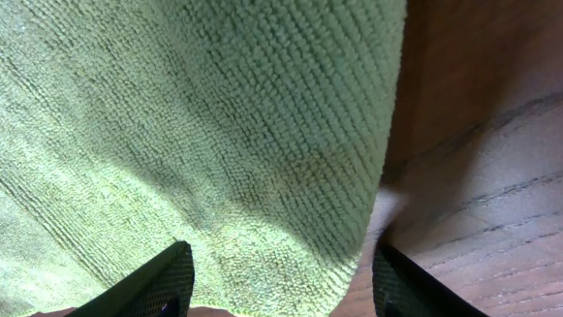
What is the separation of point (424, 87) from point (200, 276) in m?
0.099

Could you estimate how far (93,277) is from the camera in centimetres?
14.5

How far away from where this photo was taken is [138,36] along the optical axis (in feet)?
0.242

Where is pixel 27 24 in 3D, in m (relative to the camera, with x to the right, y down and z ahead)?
(-0.066, -0.035, 0.081)

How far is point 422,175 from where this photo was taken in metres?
0.075

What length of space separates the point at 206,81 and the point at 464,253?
0.264 ft

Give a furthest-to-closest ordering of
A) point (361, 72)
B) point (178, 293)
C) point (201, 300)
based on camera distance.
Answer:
1. point (201, 300)
2. point (178, 293)
3. point (361, 72)

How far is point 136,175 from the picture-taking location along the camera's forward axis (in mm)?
100

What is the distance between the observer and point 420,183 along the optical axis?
7.7cm

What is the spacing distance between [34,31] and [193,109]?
4.8 centimetres

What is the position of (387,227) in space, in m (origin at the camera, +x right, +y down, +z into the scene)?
(0.029, 0.019, 0.087)

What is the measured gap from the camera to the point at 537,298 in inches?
3.39

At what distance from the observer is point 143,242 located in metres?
0.120

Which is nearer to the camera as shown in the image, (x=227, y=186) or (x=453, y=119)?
(x=453, y=119)

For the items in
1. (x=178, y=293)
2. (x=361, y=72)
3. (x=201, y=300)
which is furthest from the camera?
(x=201, y=300)

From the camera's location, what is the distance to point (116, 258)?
0.430 feet

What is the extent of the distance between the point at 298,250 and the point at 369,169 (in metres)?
0.033

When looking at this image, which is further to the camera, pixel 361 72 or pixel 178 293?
pixel 178 293

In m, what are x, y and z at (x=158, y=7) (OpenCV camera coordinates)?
(-0.027, -0.033, 0.067)

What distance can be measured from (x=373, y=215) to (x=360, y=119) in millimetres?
32

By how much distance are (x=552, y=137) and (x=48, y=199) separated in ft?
0.521

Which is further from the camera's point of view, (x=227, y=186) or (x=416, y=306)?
(x=227, y=186)

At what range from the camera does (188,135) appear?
8.4 centimetres
